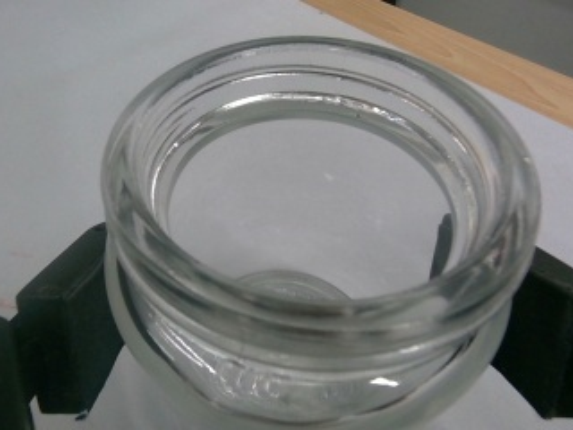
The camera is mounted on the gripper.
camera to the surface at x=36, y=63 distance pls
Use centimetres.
25.0 centimetres
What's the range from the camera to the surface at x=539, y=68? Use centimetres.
31.6 centimetres
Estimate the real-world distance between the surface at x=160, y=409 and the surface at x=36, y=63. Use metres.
0.245 metres
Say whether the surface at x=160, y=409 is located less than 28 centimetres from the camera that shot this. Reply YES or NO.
YES
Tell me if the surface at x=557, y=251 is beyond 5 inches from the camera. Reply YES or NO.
YES
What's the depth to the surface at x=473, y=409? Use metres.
0.128 metres
